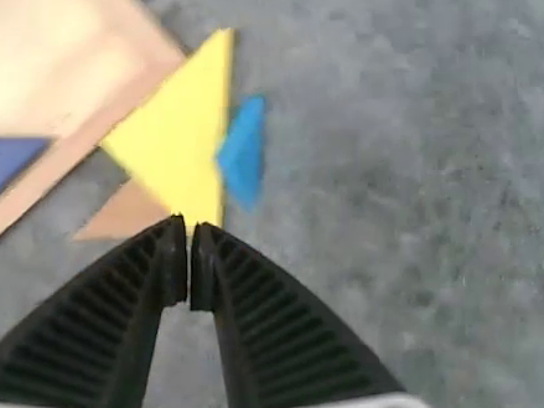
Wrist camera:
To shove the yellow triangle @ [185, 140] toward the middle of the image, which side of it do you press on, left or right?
Left
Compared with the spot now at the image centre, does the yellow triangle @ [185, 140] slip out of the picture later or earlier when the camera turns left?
Later
